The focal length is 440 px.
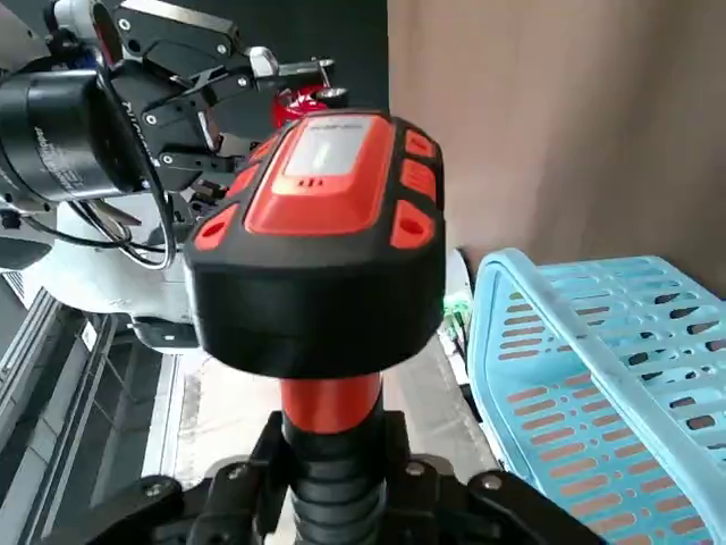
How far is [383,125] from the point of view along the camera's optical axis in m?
0.152

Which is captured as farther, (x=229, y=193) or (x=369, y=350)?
(x=229, y=193)

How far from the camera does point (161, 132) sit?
0.996 ft

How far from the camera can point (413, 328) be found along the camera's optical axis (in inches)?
4.15

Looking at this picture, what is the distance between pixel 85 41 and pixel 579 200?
516 millimetres

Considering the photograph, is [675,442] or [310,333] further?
[675,442]

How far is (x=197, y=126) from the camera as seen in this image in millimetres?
305

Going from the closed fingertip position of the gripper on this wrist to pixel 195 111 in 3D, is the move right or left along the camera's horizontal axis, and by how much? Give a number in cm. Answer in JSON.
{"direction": "left", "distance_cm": 10.7}

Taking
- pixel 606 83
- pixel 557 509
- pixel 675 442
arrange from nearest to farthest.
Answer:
1. pixel 557 509
2. pixel 675 442
3. pixel 606 83

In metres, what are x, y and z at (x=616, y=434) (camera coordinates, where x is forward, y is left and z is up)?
(0.472, -0.273, -0.173)

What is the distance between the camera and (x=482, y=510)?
0.096 metres

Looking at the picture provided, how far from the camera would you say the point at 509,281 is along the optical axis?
1.259 ft

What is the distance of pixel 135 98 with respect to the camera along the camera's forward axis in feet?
0.952

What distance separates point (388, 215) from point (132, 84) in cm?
25.9

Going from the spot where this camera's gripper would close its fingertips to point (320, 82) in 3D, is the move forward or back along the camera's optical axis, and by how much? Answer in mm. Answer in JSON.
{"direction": "forward", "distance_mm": 153}

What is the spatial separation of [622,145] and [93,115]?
0.479m

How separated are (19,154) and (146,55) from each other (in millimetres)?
101

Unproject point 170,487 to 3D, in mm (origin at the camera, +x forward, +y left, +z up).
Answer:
(102, 45, -50)

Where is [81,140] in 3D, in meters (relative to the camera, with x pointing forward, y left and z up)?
(0.270, 0.176, 0.083)

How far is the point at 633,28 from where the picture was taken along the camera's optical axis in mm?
421

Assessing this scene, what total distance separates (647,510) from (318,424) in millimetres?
432

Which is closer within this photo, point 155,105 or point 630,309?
point 155,105

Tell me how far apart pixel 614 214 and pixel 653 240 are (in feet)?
0.193

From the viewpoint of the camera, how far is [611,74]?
454 millimetres

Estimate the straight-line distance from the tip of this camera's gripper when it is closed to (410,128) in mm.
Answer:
111

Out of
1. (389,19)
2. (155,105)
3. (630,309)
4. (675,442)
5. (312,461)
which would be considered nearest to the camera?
(312,461)

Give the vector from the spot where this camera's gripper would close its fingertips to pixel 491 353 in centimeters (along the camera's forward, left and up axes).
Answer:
(35.3, -15.6, -3.7)
